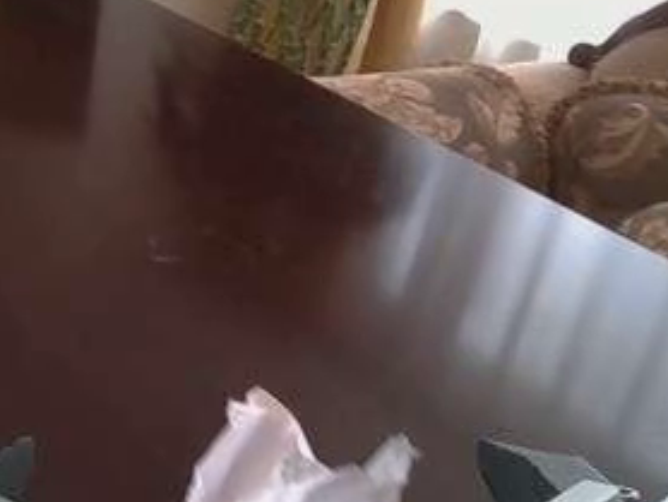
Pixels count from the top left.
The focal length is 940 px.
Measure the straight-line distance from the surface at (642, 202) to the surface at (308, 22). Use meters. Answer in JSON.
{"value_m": 0.992}
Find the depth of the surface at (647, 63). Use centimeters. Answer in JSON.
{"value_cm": 166.9}
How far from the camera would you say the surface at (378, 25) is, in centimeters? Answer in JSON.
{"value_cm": 272.6}
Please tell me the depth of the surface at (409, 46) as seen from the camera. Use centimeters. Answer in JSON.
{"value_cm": 274.0}
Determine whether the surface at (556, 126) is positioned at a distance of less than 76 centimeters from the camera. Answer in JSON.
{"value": false}
